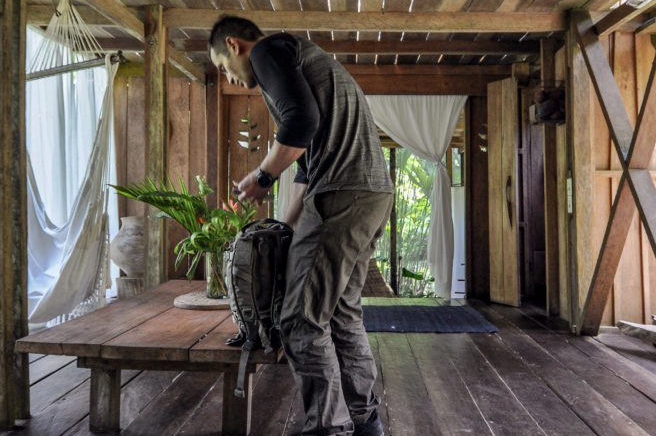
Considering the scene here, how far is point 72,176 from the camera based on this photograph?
450 cm

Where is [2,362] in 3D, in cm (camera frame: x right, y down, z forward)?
(-123, 54, 226)

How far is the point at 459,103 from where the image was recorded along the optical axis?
5.62m

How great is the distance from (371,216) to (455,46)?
3396 mm

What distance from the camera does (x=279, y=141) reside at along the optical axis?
5.64 feet

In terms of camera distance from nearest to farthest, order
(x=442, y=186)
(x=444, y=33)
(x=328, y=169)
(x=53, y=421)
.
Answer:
(x=328, y=169)
(x=53, y=421)
(x=444, y=33)
(x=442, y=186)

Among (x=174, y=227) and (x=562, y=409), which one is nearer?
(x=562, y=409)

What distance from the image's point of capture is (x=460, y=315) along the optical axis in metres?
4.57

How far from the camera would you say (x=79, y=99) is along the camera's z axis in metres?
4.63

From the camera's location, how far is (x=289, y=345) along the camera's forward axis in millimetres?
1770

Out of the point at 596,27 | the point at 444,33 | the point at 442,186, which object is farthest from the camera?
the point at 442,186

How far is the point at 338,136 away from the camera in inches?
70.8

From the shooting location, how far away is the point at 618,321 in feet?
13.3

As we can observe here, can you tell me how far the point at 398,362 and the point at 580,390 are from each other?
968mm

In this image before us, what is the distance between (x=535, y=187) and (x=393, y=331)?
99.1 inches

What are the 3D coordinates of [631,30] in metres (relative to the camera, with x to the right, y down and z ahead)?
(2.26, -1.39, 3.95)

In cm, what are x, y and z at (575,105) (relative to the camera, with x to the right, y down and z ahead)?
(180, -82, 392)

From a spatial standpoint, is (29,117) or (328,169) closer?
(328,169)

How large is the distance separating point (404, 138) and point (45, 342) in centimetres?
433

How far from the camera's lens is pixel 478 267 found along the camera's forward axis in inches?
224

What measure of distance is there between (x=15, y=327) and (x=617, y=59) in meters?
4.14

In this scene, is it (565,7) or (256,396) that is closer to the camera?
(256,396)

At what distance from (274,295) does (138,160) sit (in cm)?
448
